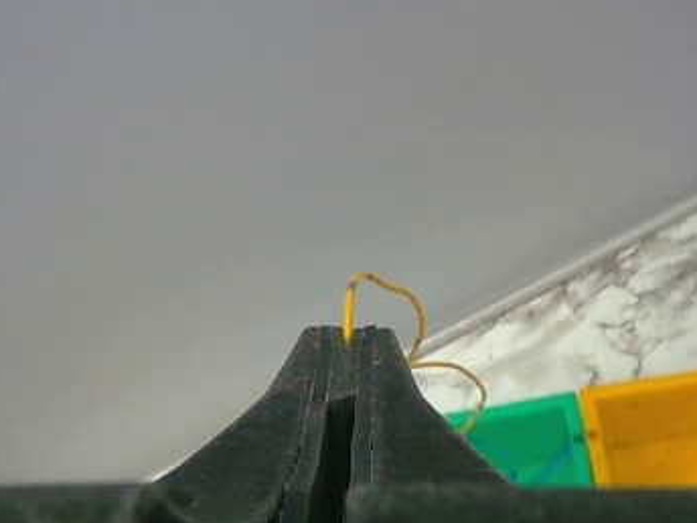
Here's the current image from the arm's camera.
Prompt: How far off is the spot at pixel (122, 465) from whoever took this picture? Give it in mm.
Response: Approx. 709mm

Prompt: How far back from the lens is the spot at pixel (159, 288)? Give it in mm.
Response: Approx. 591mm

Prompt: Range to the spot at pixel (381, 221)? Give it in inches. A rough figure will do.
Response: Approx. 24in

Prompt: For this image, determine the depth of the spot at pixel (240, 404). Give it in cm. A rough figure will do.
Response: Approx. 70cm

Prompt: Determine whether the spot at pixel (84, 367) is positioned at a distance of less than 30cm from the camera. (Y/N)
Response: N

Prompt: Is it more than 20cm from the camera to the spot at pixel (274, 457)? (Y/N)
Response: N

